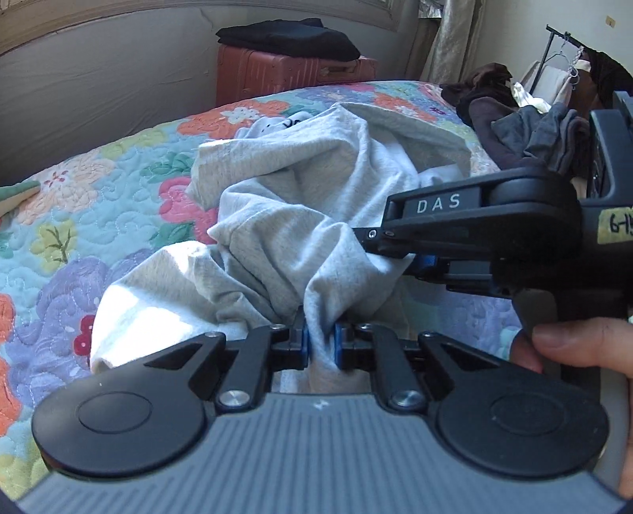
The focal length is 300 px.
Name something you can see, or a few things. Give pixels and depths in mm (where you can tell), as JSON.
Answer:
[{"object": "light grey T-shirt", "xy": [301, 205]}, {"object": "floral quilted bed", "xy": [79, 221], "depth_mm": 218}, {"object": "folded black garment", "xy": [289, 38], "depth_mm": 520}, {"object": "orange-red suitcase", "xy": [284, 70], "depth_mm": 545}]

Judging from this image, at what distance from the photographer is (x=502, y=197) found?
3.31 inches

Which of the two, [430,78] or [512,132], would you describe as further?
[430,78]

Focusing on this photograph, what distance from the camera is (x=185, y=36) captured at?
570 millimetres

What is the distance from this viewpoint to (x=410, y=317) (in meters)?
0.23

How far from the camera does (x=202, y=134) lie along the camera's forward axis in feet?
1.20

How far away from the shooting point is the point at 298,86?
59.3 cm

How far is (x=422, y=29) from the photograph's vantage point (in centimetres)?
121.7

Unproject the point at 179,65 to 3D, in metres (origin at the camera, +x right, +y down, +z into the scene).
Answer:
(-0.376, -0.477, 0.616)

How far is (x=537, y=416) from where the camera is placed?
0.142ft

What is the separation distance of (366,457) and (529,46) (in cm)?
178.9

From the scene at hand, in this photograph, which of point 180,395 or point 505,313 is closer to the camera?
point 180,395

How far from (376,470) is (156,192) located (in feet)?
1.01

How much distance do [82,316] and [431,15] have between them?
1.68m

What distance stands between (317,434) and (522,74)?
1.75 m

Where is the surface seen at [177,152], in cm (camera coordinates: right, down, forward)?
(-17.7, -11.5, 32.6)

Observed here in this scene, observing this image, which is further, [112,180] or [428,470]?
[112,180]

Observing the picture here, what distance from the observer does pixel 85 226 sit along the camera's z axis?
21.7cm
